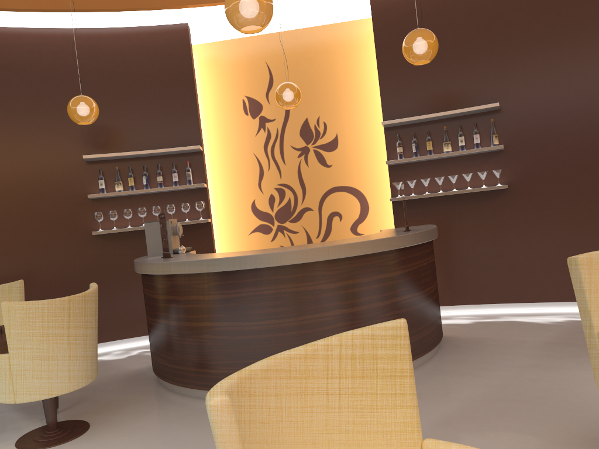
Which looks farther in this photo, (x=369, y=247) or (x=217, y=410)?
(x=369, y=247)

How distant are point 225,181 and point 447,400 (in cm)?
450

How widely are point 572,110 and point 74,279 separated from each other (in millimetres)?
5764

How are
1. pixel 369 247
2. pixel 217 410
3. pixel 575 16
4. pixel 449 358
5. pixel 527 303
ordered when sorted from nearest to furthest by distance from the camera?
pixel 217 410
pixel 369 247
pixel 449 358
pixel 575 16
pixel 527 303

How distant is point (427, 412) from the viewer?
10.9 ft

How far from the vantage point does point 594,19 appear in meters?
5.20

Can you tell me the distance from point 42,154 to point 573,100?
581 centimetres

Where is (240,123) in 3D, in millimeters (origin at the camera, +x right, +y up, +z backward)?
(-806, 1377, -7040)

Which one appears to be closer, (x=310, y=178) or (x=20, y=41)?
(x=20, y=41)

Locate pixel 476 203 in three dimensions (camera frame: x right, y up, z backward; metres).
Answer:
(1.99, 0.24, -5.82)

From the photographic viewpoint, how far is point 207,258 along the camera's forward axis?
12.8 feet

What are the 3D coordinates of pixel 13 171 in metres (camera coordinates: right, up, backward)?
(-3.20, 0.60, -5.80)

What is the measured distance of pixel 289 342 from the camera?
3775 millimetres

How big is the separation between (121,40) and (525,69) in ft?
15.1

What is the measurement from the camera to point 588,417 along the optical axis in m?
2.99

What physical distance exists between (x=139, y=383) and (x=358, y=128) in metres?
4.14

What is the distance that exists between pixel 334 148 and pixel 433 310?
10.1 feet

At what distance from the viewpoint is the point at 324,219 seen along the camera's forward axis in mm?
6956

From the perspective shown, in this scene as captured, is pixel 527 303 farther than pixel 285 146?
No

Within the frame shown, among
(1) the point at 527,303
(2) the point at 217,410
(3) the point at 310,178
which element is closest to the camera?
(2) the point at 217,410

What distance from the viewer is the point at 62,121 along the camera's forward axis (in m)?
6.00

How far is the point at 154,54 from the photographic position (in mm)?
6247

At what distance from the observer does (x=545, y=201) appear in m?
5.54
